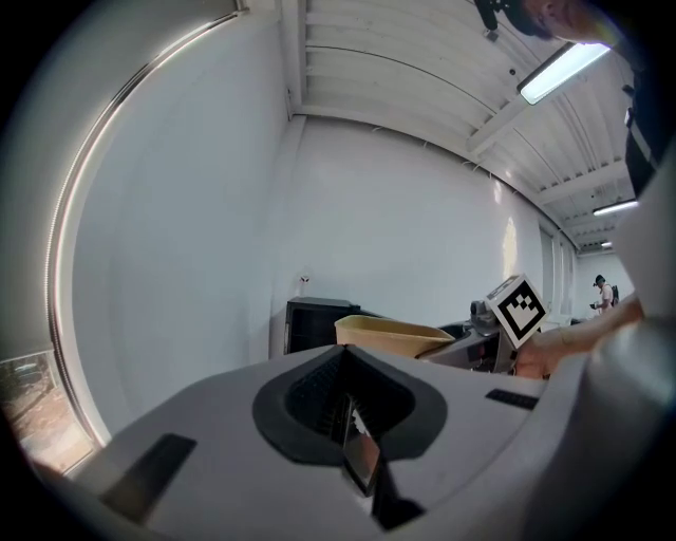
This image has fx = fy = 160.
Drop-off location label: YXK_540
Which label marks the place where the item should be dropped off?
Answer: YXK_540
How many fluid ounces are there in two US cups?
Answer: 16 fluid ounces
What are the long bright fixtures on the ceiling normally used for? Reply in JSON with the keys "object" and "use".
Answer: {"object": "ceiling light", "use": "lighting up a room"}
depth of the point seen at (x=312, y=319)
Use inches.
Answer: 33.9 inches.
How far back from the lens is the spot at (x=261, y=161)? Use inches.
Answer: 35.2 inches.
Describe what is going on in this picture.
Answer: A fisheye view from a gripper shows a white-walled room with a metal ceiling, a tan open container, a dark box-like object, and people on the right side.
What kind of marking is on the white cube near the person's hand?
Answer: It has a black and white square marker pattern, like a blocky code.
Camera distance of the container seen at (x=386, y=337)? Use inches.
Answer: 7.0 inches.
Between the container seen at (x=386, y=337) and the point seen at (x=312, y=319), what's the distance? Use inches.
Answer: 29.3 inches.
